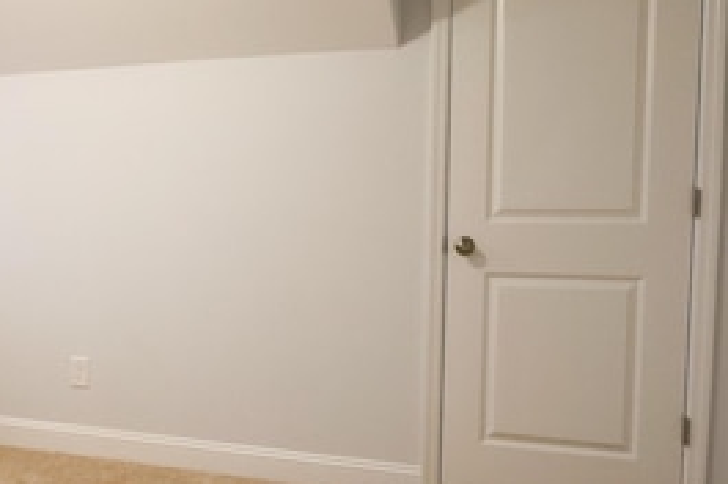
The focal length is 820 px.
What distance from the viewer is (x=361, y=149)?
9.32 ft

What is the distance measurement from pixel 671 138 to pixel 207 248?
151 centimetres

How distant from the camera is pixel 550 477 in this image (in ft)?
9.14

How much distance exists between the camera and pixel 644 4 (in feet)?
8.84

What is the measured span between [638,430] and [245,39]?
69.8 inches

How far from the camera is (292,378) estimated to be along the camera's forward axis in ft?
9.56

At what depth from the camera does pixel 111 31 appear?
290 centimetres

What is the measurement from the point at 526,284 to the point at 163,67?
1.47 meters

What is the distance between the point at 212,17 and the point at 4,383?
5.56 ft

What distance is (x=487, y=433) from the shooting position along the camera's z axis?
2816 millimetres

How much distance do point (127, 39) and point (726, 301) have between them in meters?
2.11

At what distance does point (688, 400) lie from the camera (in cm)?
271

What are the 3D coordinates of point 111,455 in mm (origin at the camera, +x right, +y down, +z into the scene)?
(-986, 830, 3043)

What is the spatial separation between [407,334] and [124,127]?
1289 millimetres

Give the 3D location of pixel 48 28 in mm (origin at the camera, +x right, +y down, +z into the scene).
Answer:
(-1182, -798, 2924)

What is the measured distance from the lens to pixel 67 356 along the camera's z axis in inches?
122

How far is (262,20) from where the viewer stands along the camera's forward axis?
2.79 meters

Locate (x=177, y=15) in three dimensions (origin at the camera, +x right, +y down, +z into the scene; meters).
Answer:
(-0.66, -0.79, 2.82)
